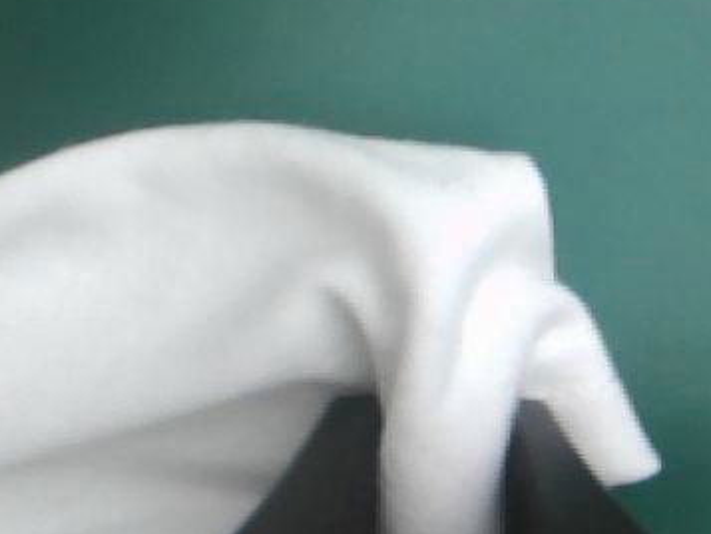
<question>Which is the more distant of the spot at pixel (190, 361) and the spot at pixel (297, 479)?</question>
<answer>spot at pixel (190, 361)</answer>
<question>Compute the norm of the vector from the spot at pixel (496, 423) to the spot at pixel (616, 218). Use metres.</question>
<answer>0.034</answer>
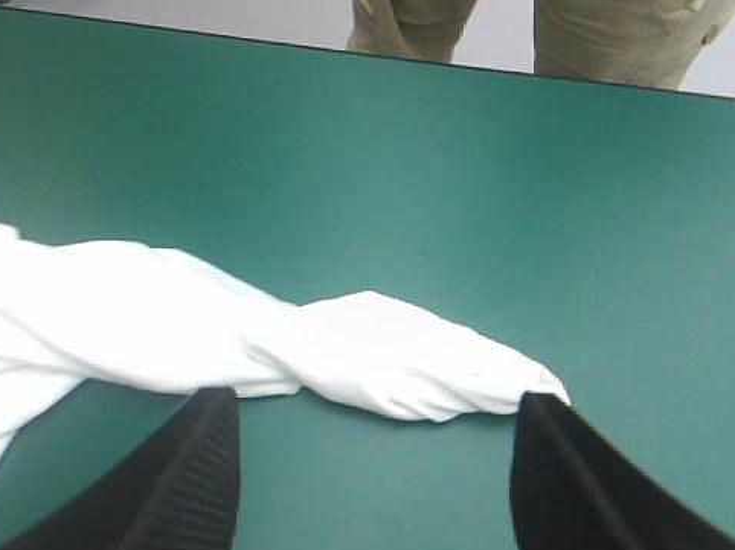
<question>Which is the more distant of the spot at pixel (458, 430) and the spot at pixel (426, 44)?</question>
<answer>spot at pixel (426, 44)</answer>
<question>Compute the norm of the vector from the spot at pixel (237, 52) to the spot at pixel (728, 76). Use metres.</question>
<answer>1.157</answer>
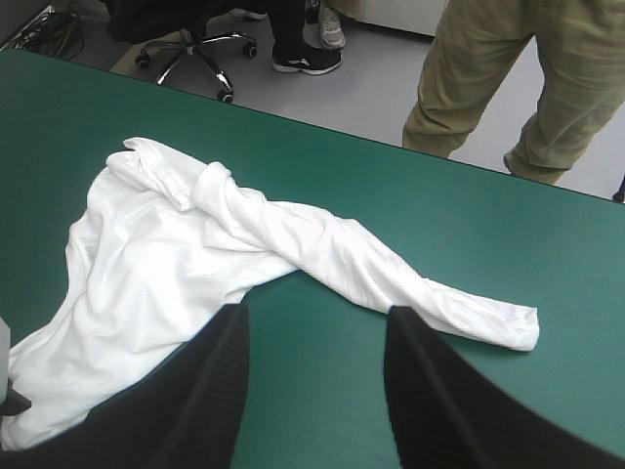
<question>Which is the more distant of the spot at pixel (54, 234) and the spot at pixel (363, 59)?</question>
<answer>spot at pixel (363, 59)</answer>
<question>Compute the norm of the vector from the spot at pixel (51, 417) to the spot at pixel (309, 207). Use metres.</question>
<answer>0.344</answer>
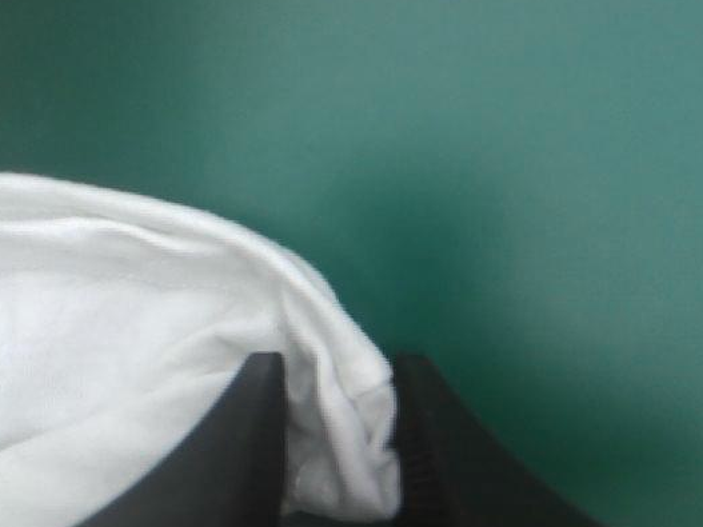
<question>Compute the norm of the vector from the spot at pixel (683, 211) to the spot at pixel (539, 175). Use metres.</question>
<answer>0.027</answer>
